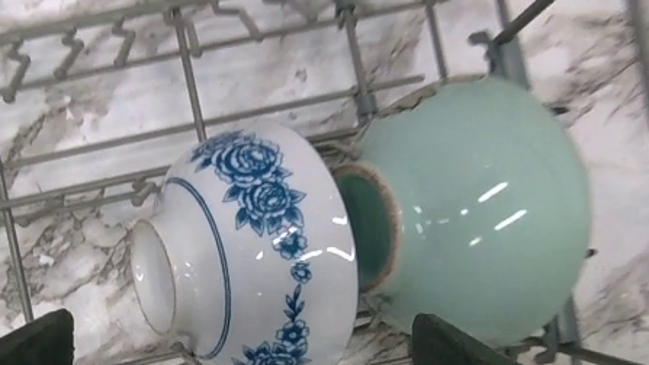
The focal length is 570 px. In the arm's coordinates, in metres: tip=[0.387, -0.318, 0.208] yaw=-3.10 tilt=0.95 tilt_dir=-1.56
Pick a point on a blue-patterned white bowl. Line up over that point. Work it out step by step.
Blue-patterned white bowl: at (244, 255)
Where the gripper would land: (243, 318)
Error right in the picture ≈ 0.001 m
Error up in the picture ≈ 0.023 m
Picture right, in the arm's axes = (cos(yaw), sin(yaw)) = (cos(-3.10), sin(-3.10)) = (-0.999, -0.042)
Picture up, in the arm's axes = (-sin(yaw), cos(yaw)) = (0.042, -0.999)
Move = error right * picture right + error up * picture up = 0.001 * (-0.999, -0.042) + 0.023 * (0.042, -0.999) = (0.000, -0.023) m
Goal = tip + move = (0.387, -0.318) + (0.000, -0.023) = (0.387, -0.341) m
Length of the move = sqrt(0.000^2 + (-0.023)^2) = 0.023 m
Lined up already (within 0.02 m)? 0.023 >= 0.02, so no
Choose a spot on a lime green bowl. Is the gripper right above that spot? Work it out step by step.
Lime green bowl: at (463, 189)
Where the gripper would land: (243, 318)
Error right in the picture ≈ 0.078 m
Error up in the picture ≈ 0.046 m
Picture right, in the arm's axes = (cos(yaw), sin(yaw)) = (cos(-3.10), sin(-3.10)) = (-0.999, -0.042)
Picture up, in the arm's axes = (-sin(yaw), cos(yaw)) = (0.042, -0.999)
Move = error right * picture right + error up * picture up = 0.078 * (-0.999, -0.042) + 0.046 * (0.042, -0.999) = (-0.076, -0.049) m
Goal = tip + move = (0.387, -0.318) + (-0.076, -0.049) = (0.311, -0.367) m
Length of the move = sqrt((-0.076)^2 + (-0.049)^2) = 0.090 m
Lined up (within 0.02 m)? 0.090 >= 0.02, so no
